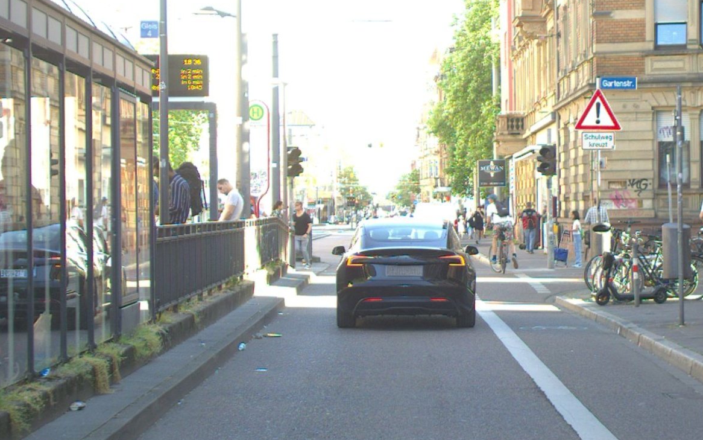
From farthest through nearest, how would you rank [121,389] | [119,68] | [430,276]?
[430,276]
[119,68]
[121,389]

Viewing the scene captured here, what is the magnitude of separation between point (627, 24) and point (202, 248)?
109 feet

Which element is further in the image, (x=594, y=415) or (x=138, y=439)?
(x=594, y=415)

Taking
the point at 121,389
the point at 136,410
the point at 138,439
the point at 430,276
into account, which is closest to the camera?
the point at 138,439

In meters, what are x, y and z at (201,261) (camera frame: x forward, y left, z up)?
(23.27, 1.68, -0.47)

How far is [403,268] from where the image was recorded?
25.9 metres

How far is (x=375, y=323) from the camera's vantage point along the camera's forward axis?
1135 inches

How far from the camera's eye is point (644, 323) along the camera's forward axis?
26734mm

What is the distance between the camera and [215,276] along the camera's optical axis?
24884 mm

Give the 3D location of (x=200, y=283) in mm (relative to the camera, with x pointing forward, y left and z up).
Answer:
(23377, 1703, -716)

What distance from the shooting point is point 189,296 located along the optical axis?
21.9 meters

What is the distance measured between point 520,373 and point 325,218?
30.8 metres

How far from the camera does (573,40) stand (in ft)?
227

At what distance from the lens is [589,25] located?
202 ft

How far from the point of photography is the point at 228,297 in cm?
2687

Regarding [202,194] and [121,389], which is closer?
[121,389]

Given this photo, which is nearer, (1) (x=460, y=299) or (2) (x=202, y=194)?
(2) (x=202, y=194)

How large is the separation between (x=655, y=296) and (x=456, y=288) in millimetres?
5192

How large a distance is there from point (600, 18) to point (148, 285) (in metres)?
41.4

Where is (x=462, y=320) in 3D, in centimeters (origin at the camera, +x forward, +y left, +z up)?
(2639, -142, -128)

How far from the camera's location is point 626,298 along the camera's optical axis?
3146cm

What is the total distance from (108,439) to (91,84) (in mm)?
5585

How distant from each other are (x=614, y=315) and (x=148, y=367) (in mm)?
13369
